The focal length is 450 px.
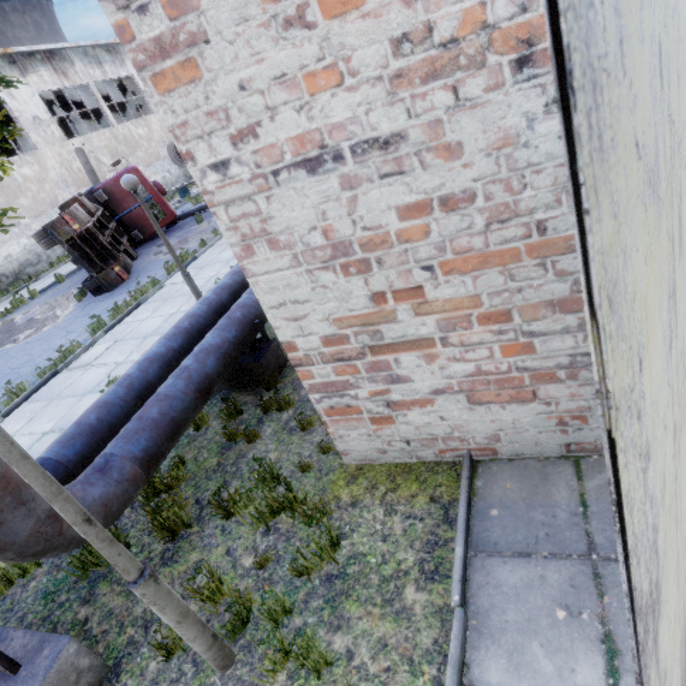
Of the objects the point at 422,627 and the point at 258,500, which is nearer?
the point at 422,627

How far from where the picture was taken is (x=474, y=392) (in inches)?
166

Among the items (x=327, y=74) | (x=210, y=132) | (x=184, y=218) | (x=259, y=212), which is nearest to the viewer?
(x=327, y=74)

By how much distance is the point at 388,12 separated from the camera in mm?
2573

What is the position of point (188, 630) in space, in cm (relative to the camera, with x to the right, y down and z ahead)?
(-116, 217, 377)

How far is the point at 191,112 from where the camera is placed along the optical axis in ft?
11.0

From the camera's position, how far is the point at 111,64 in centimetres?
2898

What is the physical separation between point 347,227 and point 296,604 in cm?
336

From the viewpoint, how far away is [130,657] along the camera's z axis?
4577mm

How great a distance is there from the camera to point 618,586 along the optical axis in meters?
3.37

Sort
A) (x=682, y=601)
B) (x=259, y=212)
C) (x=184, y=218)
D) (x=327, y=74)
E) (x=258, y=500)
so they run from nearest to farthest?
1. (x=682, y=601)
2. (x=327, y=74)
3. (x=259, y=212)
4. (x=258, y=500)
5. (x=184, y=218)

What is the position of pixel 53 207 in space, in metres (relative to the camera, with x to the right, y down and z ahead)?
(-15.35, -7.38, 24.95)

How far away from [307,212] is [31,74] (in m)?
29.8

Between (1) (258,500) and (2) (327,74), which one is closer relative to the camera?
(2) (327,74)

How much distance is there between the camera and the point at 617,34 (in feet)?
1.81

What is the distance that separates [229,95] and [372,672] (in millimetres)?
4392

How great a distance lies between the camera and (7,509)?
399 cm

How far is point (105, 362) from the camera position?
10.8 m

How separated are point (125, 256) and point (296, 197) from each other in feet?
54.2

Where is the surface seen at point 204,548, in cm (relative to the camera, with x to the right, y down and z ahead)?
(-148, 219, 527)

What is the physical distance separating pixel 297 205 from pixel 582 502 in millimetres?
3527

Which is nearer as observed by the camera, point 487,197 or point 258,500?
point 487,197

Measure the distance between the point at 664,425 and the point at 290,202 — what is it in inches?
118
